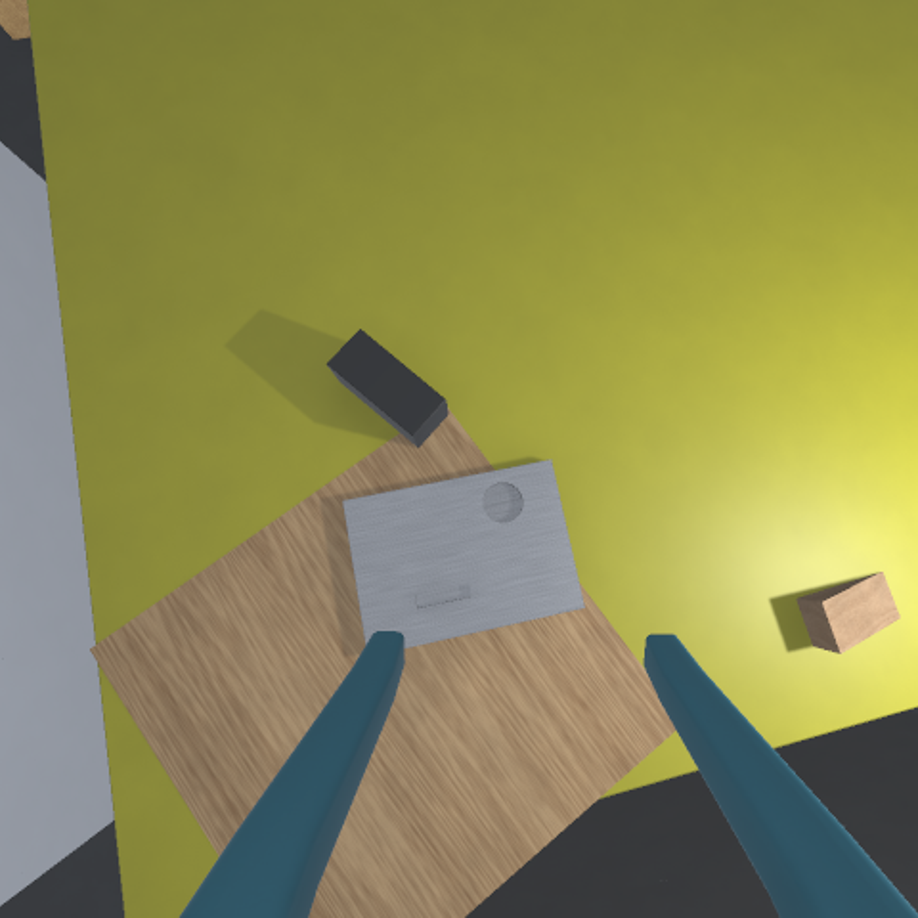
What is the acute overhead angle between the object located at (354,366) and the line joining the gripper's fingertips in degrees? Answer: 39°
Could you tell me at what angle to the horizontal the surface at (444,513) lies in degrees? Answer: 0°
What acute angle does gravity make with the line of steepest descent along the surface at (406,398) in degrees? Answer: 90°
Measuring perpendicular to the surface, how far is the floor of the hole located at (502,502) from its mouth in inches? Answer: 0.3 in
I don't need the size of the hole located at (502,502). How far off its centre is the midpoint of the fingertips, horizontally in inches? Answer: 2.9 in
